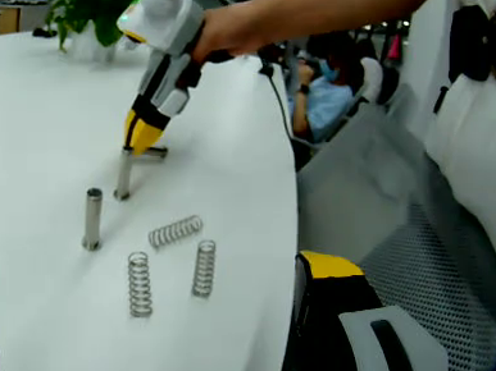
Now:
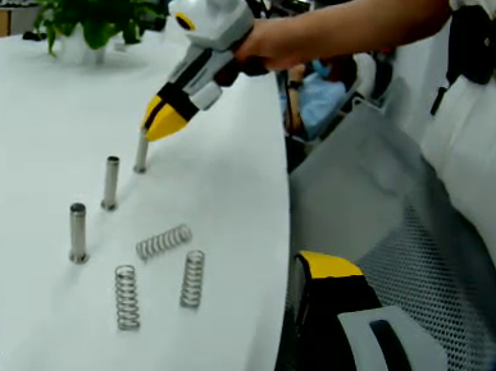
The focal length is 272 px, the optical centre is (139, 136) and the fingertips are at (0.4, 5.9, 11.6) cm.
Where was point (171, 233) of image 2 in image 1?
[183, 223]
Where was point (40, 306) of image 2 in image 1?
[51, 293]
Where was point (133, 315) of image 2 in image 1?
[146, 301]
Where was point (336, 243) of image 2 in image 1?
[341, 241]
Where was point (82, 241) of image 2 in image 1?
[97, 227]
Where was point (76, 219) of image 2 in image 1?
[92, 204]
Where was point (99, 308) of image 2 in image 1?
[110, 297]
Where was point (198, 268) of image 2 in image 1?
[209, 257]
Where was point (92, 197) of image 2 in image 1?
[105, 186]
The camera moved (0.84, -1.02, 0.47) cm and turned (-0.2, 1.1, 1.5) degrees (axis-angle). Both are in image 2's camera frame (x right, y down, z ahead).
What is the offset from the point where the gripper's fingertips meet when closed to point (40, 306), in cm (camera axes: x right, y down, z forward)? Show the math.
In image 1: (51, 293)
Lens distortion: too large to triangulate
Depth by eye ≈ 16.4 cm
Right of the camera ≈ -7.4 cm
Down from the camera ≈ 12.7 cm
From the fingertips = (right, down, depth) - fingertips = (-7.4, 12.7, 16.4) - (0.4, 5.9, 11.6) = (-7.8, 6.8, 4.8) cm
If I closed now, would that point be between the fingertips? no
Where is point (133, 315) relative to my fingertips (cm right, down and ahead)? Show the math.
In image 1: (146, 301)
Lens distortion: too large to triangulate
Depth by eye ≈ 17.0 cm
Right of the camera ≈ -0.4 cm
Down from the camera ≈ 13.3 cm
From the fingertips = (right, down, depth) - fingertips = (-0.4, 13.3, 17.0) - (0.4, 5.9, 11.6) = (-0.8, 7.4, 5.4) cm
If I closed now, would that point be between the fingertips? no
